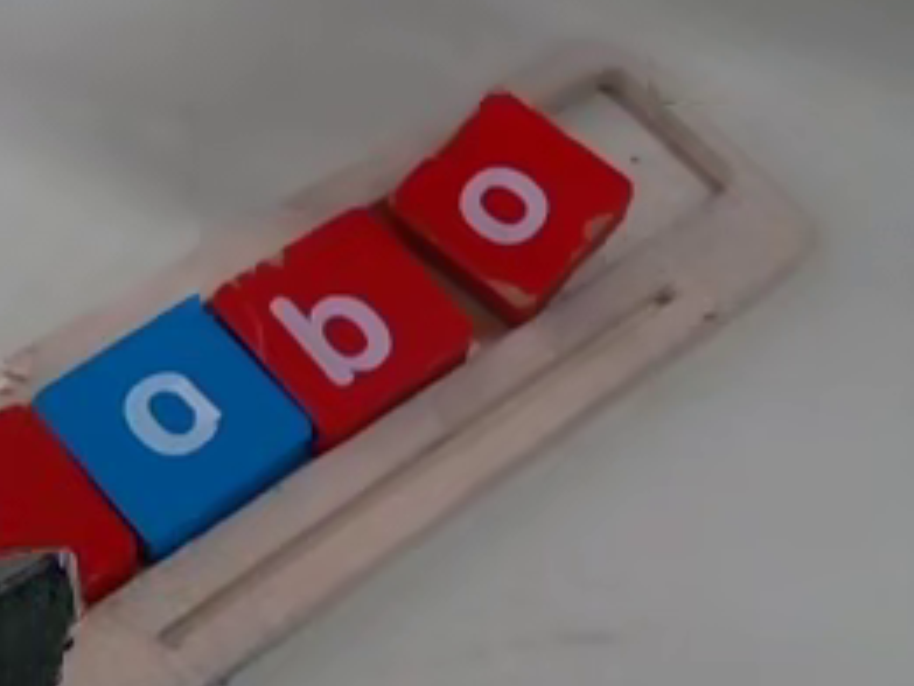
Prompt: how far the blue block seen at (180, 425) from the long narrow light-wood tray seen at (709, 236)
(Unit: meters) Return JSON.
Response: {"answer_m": 0.09}

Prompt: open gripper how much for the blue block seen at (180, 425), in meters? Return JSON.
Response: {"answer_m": 0.03}

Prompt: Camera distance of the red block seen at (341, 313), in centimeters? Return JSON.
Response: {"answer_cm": 20}

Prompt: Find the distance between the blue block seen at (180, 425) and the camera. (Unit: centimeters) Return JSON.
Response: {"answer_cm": 19}

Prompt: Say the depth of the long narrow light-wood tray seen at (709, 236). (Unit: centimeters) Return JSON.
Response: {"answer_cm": 23}

